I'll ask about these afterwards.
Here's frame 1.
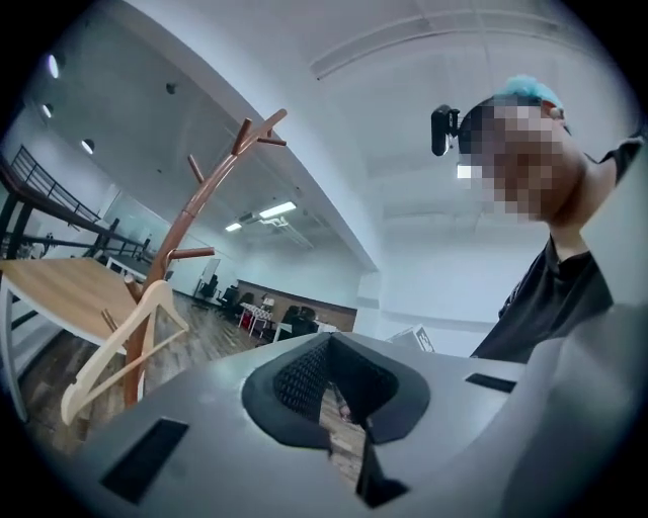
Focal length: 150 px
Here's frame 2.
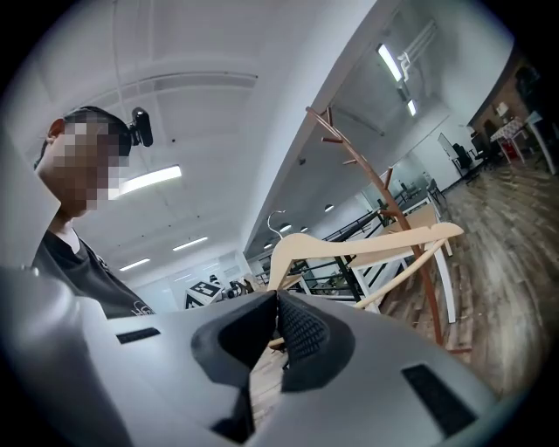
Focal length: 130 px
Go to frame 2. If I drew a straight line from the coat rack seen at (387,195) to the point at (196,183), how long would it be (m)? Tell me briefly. Somewhere around 3.62 m.
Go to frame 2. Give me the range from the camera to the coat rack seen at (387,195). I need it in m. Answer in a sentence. I'd say 0.44 m.
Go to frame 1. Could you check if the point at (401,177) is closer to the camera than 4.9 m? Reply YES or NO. YES
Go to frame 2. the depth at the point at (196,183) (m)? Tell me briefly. Roughly 2.89 m.
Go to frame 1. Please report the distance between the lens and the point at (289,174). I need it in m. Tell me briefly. Roughly 1.23 m from the viewpoint.
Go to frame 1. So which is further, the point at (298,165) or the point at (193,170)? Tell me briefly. Probably the point at (298,165).
